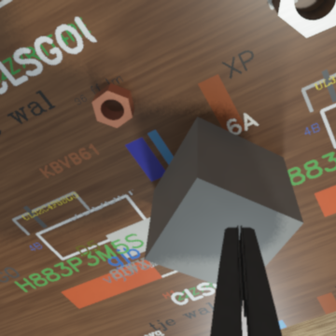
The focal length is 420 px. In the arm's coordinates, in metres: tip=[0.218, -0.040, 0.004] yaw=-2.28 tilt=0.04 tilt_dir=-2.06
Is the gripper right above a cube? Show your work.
Cube: at (219, 199)
Spot straight below the gripper: (236, 212)
Gap right in the picture: about -0.007 m
Gap up in the picture: about 0.007 m
Picture right, in the arm's axes = (cos(yaw), sin(yaw)) = (cos(-2.28), sin(-2.28)) = (-0.651, -0.759)
Picture up, in the arm's axes = (-sin(yaw), cos(yaw)) = (0.759, -0.651)
Move = gap right * picture right + gap up * picture up = -0.007 * (-0.651, -0.759) + 0.007 * (0.759, -0.651) = (0.010, 0.001) m
New position = tip + move = (0.218, -0.040) + (0.010, 0.001) = (0.228, -0.039) m
Length of the move = sqrt(0.010^2 + 0.001^2) = 0.010 m
Lined up (within 0.02 m)? 0.010 < 0.02, so yes
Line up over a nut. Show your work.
Nut: at (109, 114)
Spot straight below the gripper: (236, 212)
Gap right in the picture: about -0.055 m
Gap up in the picture: about 0.021 m
Picture right, in the arm's axes = (cos(yaw), sin(yaw)) = (cos(-2.28), sin(-2.28)) = (-0.651, -0.759)
Picture up, in the arm's axes = (-sin(yaw), cos(yaw)) = (0.759, -0.651)
Move = gap right * picture right + gap up * picture up = -0.055 * (-0.651, -0.759) + 0.021 * (0.759, -0.651) = (0.052, 0.028) m
New position = tip + move = (0.218, -0.040) + (0.052, 0.028) = (0.270, -0.012) m
Length of the move = sqrt(0.052^2 + 0.028^2) = 0.059 m
Already lined up (within 0.02 m)? 0.059 >= 0.02, so no
